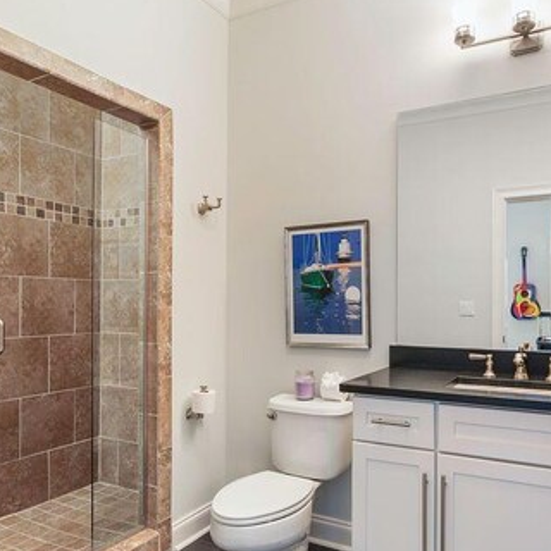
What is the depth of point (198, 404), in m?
2.469
